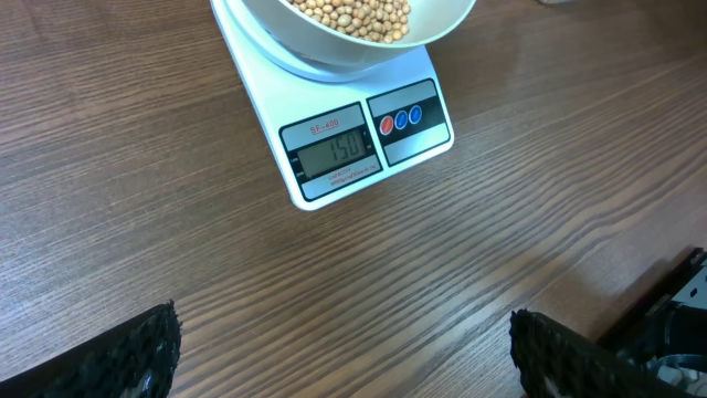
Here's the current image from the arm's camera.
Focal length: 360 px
my fingertips and the bowl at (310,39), less than 30 cm apart? Answer yes or no.
Yes.
State the up/down offset of the scale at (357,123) from the gripper's pointing line in the gripper frame. Tell me briefly.
Approximately 0.6 cm up.
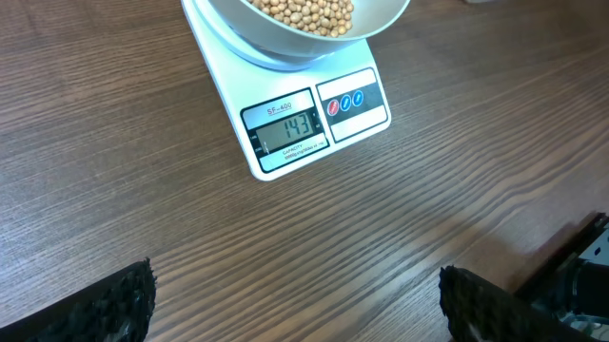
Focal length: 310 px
my fingertips and the bowl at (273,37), less than 30 cm apart? Answer yes or no.
Yes.
State the up/down offset of the scale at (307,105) from the gripper's pointing line in the gripper frame. Tell me briefly.
Approximately 0.6 cm up.
